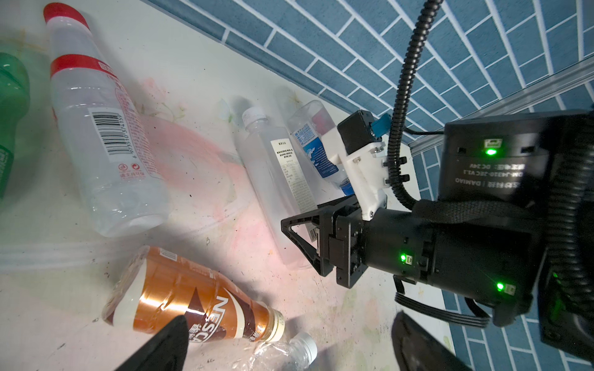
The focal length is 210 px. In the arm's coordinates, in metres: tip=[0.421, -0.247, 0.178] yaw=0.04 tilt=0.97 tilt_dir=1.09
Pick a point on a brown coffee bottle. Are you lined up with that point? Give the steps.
Brown coffee bottle: at (192, 289)
Where the gripper would land, going straight down: (211, 304)
Gap right in the picture ≈ -0.017 m
Gap up in the picture ≈ 0.012 m
Picture right, in the arm's axes = (cos(yaw), sin(yaw)) = (cos(0.04), sin(0.04)) = (0.999, 0.040)
Picture up, in the arm's axes = (-sin(yaw), cos(yaw)) = (-0.040, 0.999)
Move = gap right × picture right + gap up × picture up = -0.017 × (0.999, 0.040) + 0.012 × (-0.040, 0.999) = (-0.017, 0.011) m
Goal = tip + move = (0.421, -0.247) + (-0.017, 0.011) = (0.404, -0.236) m
Distance to move = √((-0.017)² + 0.011²) = 0.02025 m
Lined up (within 0.02 m)? 0.02025 ≥ 0.02, so no
